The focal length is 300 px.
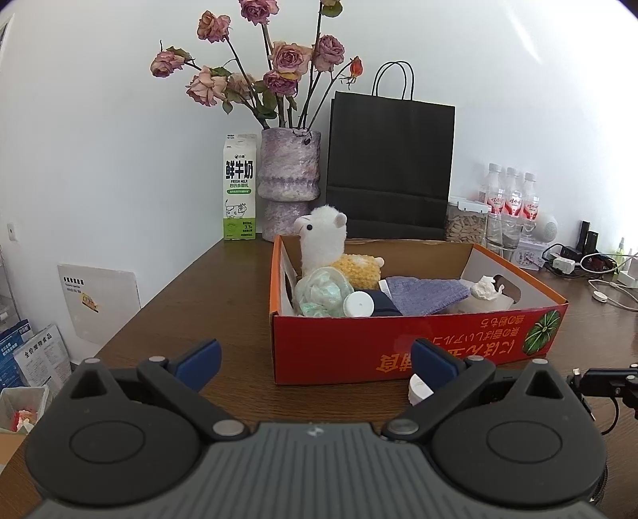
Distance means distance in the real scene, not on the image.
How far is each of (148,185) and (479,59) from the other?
942 mm

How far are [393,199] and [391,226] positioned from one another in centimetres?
5.6

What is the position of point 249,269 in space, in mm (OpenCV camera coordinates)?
(-111, 3, 488)

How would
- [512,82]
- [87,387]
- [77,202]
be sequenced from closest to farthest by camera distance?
[87,387], [512,82], [77,202]

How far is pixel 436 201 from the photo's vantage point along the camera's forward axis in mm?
565

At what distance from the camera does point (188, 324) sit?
319 mm

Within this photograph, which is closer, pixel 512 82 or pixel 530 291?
pixel 530 291

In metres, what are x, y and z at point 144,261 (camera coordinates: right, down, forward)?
(-0.514, -0.018, 0.783)

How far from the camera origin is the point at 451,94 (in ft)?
1.904

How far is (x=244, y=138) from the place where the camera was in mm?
585

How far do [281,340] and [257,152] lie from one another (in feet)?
1.632

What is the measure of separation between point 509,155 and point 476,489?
81.8cm

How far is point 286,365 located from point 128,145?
78.6cm

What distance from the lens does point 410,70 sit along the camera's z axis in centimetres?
56.8

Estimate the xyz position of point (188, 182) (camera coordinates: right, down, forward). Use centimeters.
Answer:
(-33.0, -21.9, 69.8)

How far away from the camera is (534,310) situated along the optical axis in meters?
0.238

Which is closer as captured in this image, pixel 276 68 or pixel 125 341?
pixel 125 341

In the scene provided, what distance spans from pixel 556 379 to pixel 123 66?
1022mm

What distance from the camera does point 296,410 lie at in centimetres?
21.5

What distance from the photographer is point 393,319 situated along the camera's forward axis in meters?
0.218

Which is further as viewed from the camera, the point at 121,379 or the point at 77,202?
the point at 77,202

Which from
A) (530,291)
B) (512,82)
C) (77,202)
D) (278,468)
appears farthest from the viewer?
(77,202)

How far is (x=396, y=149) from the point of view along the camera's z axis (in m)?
0.547
